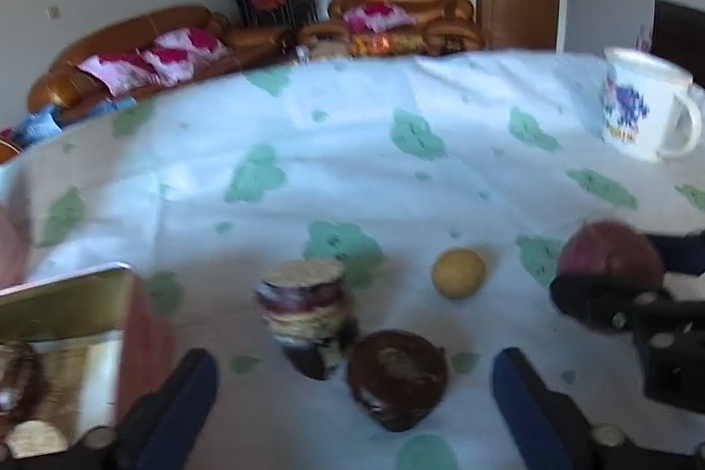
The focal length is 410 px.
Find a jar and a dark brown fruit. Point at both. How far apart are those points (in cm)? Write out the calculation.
Jar: pixel (306, 316), depth: about 16.3 cm
Dark brown fruit: pixel (398, 379), depth: about 14.4 cm
Offset across the image: about 4.1 cm
Depth offset = 16.3 - 14.4 = 1.9 cm
Total distance = sqrt(offset across the image^2 + depth offset^2) = sqrt(4.1^2 + 1.9^2) = 4.5 cm
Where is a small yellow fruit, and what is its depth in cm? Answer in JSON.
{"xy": [458, 274], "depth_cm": 19.6}
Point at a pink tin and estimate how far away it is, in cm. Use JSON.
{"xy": [31, 302], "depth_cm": 16.6}
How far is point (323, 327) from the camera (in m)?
0.17
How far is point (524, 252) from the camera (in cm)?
22.9
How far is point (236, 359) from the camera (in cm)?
18.2
